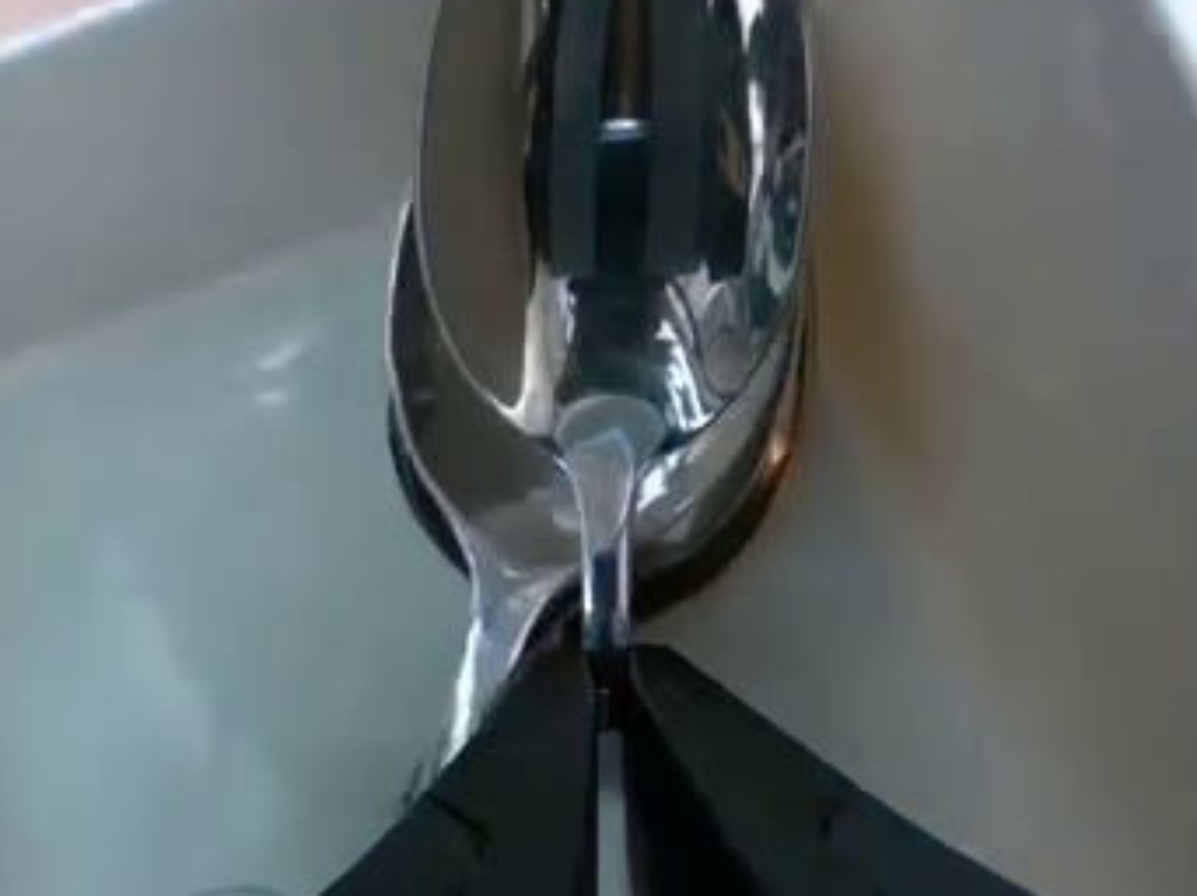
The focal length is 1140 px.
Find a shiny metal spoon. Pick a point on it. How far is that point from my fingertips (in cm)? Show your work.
Where the fingertips would meet: at (626, 711), depth ≈ 10.9 cm
Shiny metal spoon: at (621, 57), depth ≈ 10.5 cm
Forward = object depth - fingertip depth = 10.5 - 10.9 = -0.4 cm
Right of the fingertips ≈ -0.1 cm
Down from the fingertips ≈ -6.1 cm
Straight-line distance = √(forward² + right² + down²) = √((-0.4)² + (-0.1)² + (-6.1)²) = 6.1 cm
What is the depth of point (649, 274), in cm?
10.7
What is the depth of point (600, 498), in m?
0.106
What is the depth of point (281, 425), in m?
0.151
